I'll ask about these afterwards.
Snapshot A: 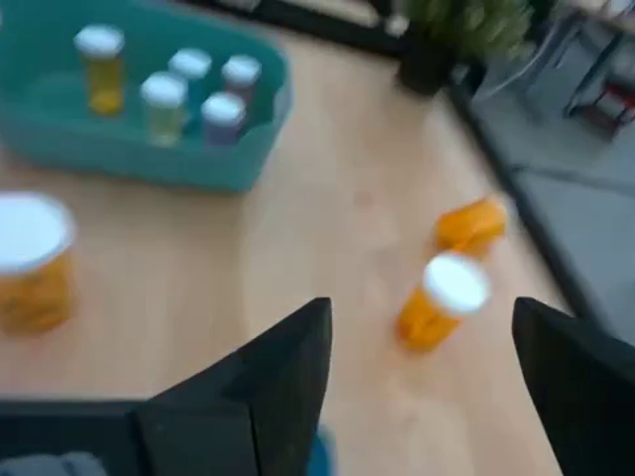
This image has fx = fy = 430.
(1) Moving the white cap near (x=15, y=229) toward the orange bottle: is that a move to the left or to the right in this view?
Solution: Right
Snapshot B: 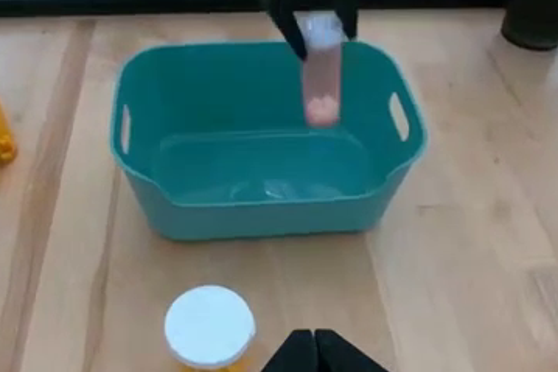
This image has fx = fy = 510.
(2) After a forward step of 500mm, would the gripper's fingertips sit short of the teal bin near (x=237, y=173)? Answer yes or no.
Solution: No
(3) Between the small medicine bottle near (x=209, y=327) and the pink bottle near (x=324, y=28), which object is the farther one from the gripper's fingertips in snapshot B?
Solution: The pink bottle
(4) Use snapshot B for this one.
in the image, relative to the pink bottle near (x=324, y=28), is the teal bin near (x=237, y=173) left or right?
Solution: Left
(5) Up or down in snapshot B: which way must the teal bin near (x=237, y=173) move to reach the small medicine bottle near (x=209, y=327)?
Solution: Down
